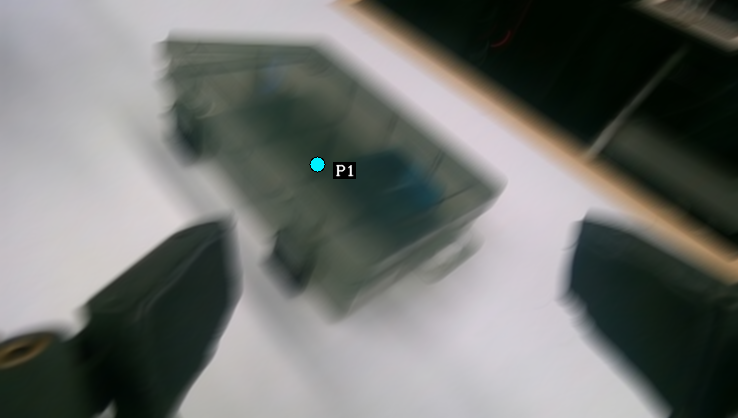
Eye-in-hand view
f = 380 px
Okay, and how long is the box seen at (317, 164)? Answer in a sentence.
Measured end to end, the box seen at (317, 164) is approximately 217 mm.
